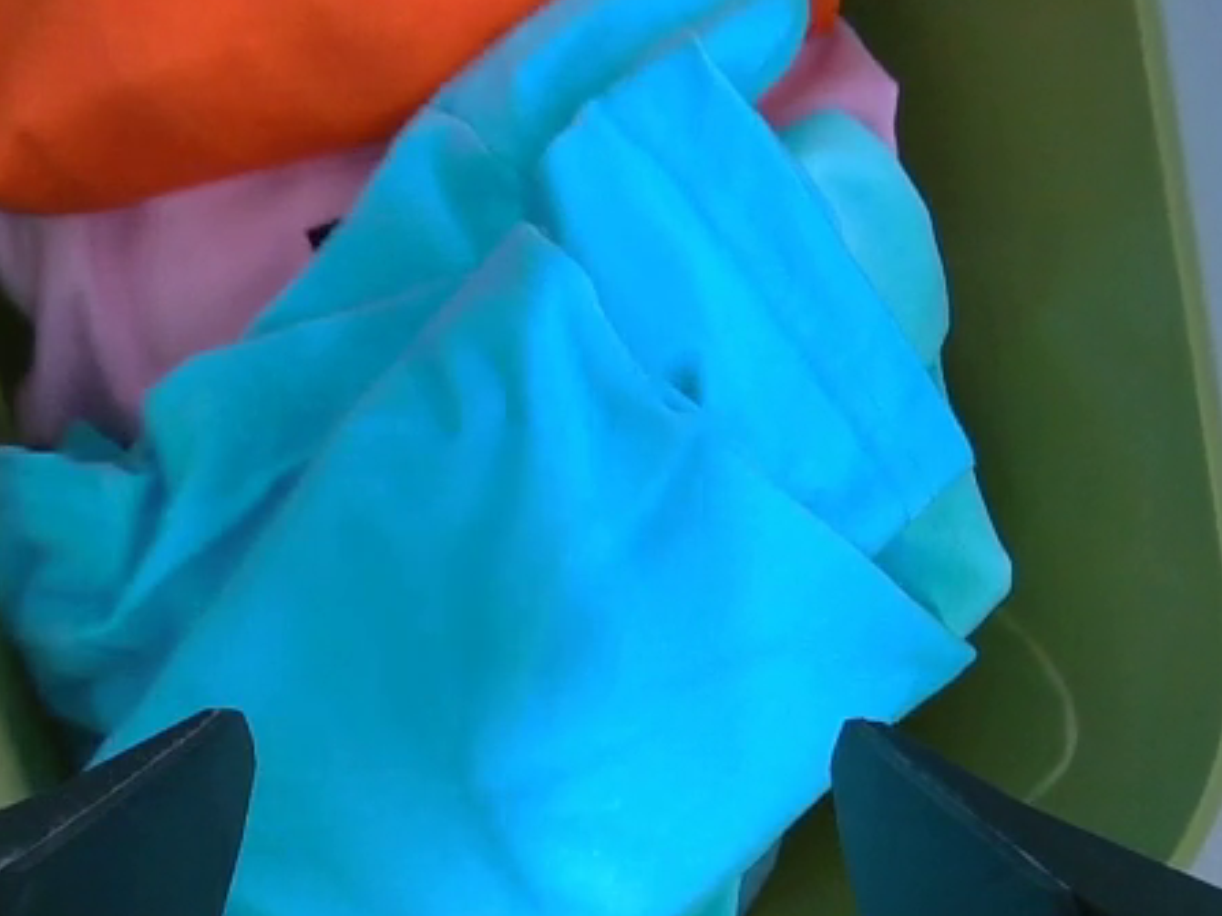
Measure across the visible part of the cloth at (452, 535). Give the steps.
Physical size ≈ 17.8 cm
Edges: (40, 683), (925, 367)
Size in pixels = √((925 − 40)² + (683 − 367)²) = 940 px
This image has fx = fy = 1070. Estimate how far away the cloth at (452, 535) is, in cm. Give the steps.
Distance from the camera = focal length × physical size ÷ size in pixels = 1070 × 17.8 ÷ 940 = 20.3 cm
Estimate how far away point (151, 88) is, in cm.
20.6
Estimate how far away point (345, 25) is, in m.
0.21
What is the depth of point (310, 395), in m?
0.18
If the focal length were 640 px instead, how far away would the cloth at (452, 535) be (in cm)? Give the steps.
Distance from the camera = focal length × physical size ÷ size in pixels = 640 × 17.8 ÷ 940 = 12.1 cm
